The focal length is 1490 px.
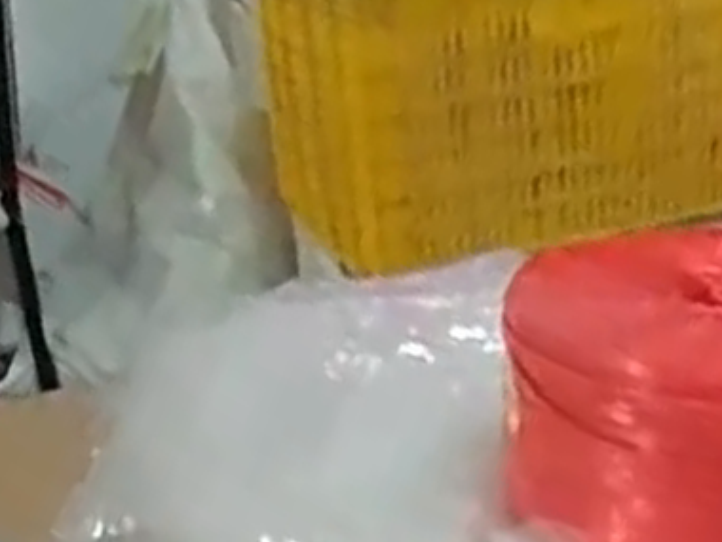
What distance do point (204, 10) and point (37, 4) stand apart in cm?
44.0

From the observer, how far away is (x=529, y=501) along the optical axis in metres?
0.806

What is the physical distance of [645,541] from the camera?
79.1 centimetres

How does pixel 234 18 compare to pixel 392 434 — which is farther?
pixel 234 18

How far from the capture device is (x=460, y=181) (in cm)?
185.2

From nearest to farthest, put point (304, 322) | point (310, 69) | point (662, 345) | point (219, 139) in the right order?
1. point (662, 345)
2. point (304, 322)
3. point (310, 69)
4. point (219, 139)

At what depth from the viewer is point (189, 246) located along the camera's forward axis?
86.56 inches

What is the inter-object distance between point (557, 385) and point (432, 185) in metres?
1.056

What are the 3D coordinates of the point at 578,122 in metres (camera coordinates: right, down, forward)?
(0.264, -0.181, 1.867)

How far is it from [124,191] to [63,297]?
0.218 meters

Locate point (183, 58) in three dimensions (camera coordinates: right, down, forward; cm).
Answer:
(-25.2, -30.2, 210.9)

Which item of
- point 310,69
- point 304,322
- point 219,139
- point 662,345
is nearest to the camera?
point 662,345

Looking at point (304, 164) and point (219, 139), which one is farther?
point (219, 139)

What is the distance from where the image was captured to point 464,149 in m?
1.838

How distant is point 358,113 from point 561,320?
101.8 centimetres

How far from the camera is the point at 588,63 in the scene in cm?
184.1

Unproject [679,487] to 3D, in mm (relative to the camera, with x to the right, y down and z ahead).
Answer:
(162, 111, 779)

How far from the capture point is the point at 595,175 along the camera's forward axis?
1.886 m

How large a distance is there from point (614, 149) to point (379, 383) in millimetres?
1010

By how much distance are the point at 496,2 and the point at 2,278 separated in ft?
3.111

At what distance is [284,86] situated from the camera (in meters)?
1.936

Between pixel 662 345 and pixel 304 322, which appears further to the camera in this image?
pixel 304 322

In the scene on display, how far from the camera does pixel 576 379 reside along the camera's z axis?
0.794 metres
